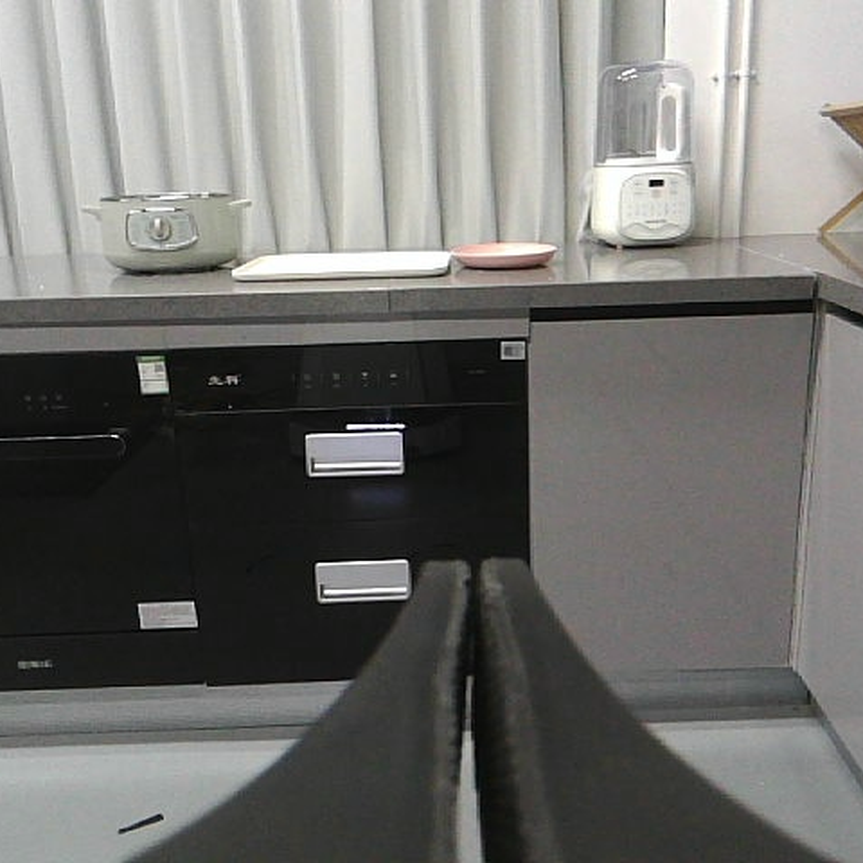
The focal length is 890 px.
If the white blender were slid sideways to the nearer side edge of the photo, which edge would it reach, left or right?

right

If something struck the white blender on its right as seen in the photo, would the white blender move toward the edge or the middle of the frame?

the middle

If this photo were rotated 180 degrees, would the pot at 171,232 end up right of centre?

yes

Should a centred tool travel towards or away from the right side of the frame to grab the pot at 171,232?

away from

